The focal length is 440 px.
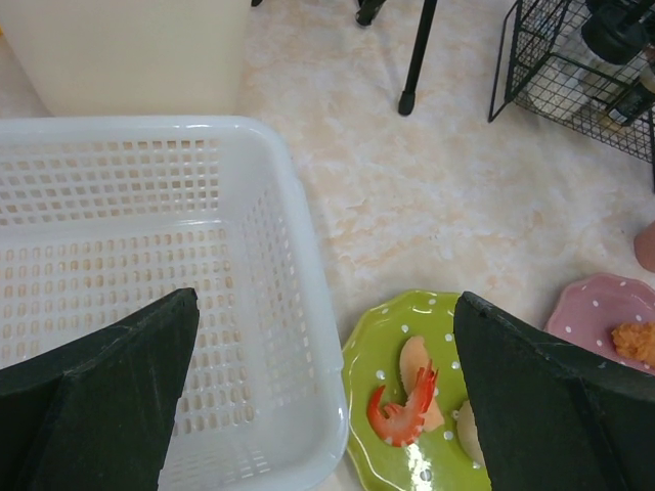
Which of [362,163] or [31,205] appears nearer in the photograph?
[31,205]

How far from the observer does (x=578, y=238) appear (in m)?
0.514

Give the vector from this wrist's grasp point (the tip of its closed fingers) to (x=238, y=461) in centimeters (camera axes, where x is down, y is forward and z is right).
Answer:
(13.8, 17.0, -6.2)

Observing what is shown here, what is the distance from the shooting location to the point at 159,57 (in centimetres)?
33.2

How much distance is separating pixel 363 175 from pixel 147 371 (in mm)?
394

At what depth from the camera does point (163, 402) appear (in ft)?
0.385

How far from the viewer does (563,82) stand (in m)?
0.498

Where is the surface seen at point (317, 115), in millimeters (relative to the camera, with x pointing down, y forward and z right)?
(-147, 499, -11)

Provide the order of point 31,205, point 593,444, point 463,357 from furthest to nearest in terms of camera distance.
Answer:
point 31,205, point 463,357, point 593,444

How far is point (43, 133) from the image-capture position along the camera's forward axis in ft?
0.964

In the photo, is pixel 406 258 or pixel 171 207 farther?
pixel 406 258

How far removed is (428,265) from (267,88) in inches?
10.42

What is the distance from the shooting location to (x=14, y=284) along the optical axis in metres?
0.348

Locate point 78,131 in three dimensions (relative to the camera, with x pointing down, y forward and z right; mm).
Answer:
(-79, 300, -172)

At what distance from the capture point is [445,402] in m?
0.384

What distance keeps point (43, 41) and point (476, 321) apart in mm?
351

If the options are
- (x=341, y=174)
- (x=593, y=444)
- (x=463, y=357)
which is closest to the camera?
(x=593, y=444)

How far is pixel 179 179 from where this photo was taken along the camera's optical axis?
361 mm

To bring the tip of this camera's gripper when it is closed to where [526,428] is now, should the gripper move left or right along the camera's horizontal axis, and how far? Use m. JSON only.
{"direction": "right", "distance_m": 0.046}

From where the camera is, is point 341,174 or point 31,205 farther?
point 341,174

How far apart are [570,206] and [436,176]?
0.572 ft

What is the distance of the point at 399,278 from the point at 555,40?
0.294m

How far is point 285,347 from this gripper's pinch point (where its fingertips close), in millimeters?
177

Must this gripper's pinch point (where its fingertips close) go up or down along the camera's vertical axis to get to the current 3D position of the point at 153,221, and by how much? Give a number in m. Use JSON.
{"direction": "up", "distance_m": 0.041}

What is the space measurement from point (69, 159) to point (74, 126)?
28mm

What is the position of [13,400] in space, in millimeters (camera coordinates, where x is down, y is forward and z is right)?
(22, 62, -45)

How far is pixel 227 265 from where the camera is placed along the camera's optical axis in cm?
39.9
